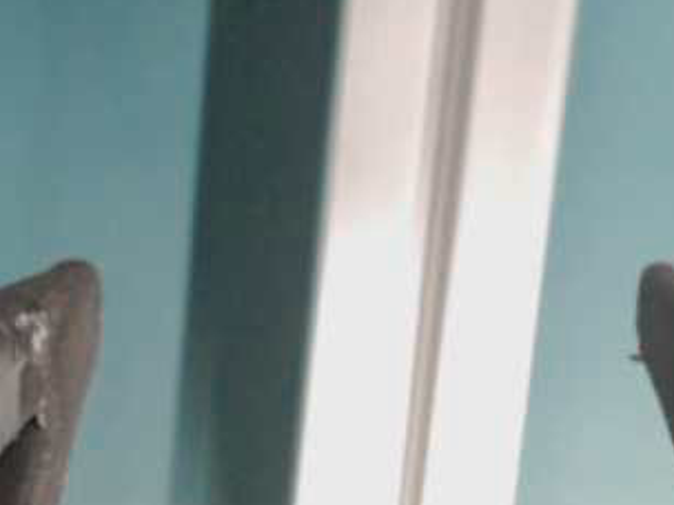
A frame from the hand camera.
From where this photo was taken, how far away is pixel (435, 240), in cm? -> Looks like 22.7 centimeters.
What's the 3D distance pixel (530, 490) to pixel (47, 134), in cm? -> Estimated: 11.2 centimeters.
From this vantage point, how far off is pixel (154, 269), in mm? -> Somewhere near 261 millimeters.
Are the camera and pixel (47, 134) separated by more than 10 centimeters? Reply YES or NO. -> YES
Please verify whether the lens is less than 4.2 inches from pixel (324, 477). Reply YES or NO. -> NO
